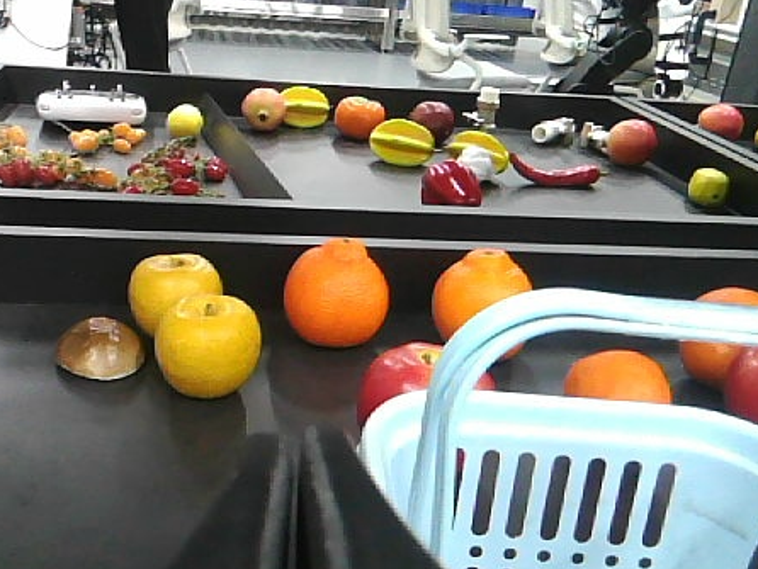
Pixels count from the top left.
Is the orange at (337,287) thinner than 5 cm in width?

No.

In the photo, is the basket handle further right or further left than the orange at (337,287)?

right

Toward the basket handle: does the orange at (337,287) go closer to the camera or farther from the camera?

closer

